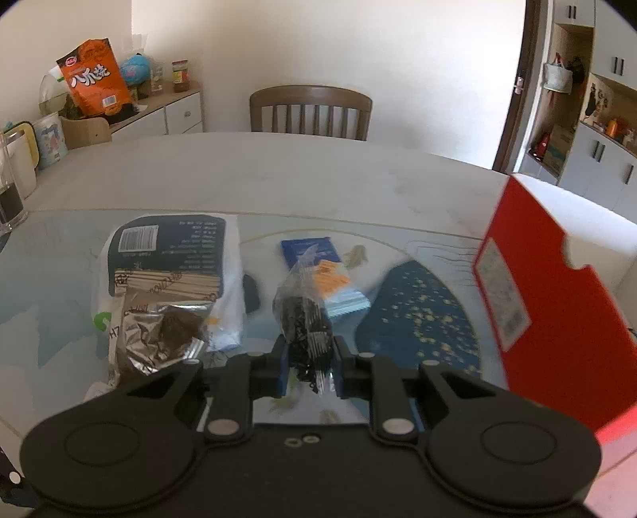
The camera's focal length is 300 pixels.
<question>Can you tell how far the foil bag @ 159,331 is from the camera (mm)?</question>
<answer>144 mm.</answer>
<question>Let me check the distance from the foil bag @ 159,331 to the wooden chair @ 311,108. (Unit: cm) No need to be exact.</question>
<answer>108 cm.</answer>
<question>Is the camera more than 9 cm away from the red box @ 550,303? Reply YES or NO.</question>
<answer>YES.</answer>
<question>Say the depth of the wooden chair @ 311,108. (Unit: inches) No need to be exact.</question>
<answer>39 in.</answer>
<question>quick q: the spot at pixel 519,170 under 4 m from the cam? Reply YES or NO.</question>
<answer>YES.</answer>
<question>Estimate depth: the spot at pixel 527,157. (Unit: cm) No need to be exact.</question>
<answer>214 cm.</answer>
